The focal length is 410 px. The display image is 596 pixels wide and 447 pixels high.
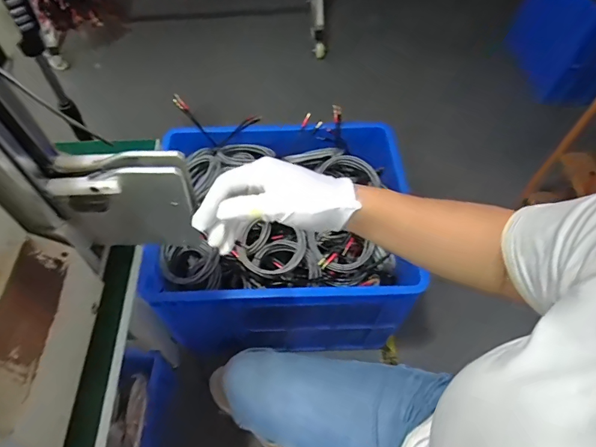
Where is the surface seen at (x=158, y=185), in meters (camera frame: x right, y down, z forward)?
(-0.115, -0.031, 0.328)

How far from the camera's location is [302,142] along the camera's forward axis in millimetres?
1040

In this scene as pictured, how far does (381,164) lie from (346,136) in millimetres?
117

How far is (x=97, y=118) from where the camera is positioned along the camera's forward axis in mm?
1996

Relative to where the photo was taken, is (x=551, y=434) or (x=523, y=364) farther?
(x=523, y=364)

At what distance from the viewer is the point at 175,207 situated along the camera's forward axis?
355mm

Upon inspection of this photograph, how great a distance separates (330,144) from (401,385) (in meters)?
0.635

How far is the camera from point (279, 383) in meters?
0.591

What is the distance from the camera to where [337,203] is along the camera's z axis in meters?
0.359

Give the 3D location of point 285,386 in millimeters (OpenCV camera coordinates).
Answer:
(-19, 234, 586)

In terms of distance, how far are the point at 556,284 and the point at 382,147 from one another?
80.1 centimetres

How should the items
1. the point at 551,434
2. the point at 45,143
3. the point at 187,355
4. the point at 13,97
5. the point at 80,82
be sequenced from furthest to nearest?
the point at 80,82, the point at 187,355, the point at 45,143, the point at 13,97, the point at 551,434

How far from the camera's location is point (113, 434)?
2.816ft

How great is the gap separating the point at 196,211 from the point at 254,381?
34.4cm

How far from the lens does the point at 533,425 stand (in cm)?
22.6

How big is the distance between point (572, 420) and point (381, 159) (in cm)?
88.5

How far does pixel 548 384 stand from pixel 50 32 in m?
2.043

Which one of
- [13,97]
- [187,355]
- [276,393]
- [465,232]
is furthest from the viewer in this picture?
[187,355]

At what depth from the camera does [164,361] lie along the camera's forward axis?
3.329 ft

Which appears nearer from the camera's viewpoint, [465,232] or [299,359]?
[465,232]

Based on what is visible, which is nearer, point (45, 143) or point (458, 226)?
point (45, 143)

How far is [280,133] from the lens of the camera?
1029mm

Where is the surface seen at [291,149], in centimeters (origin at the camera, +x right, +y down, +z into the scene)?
(-1.7, -19.2, 105.8)
